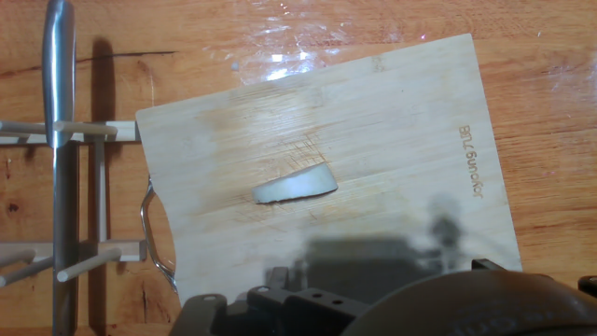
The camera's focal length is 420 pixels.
Relative to the camera, point x=272, y=224 sits at a depth of 16.1 in.
Measured from the camera, point x=518, y=144 is 16.7 in away.
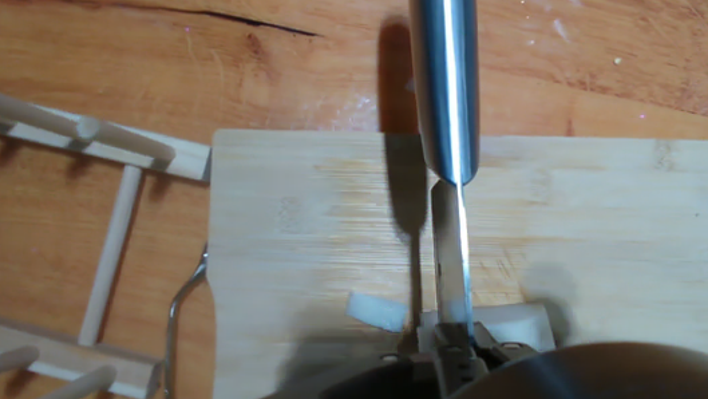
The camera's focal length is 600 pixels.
Relative to the camera, point x=307, y=142 sits at a depth of 12.6 in.
Measured from the camera, point x=146, y=240 is 13.3 in away.
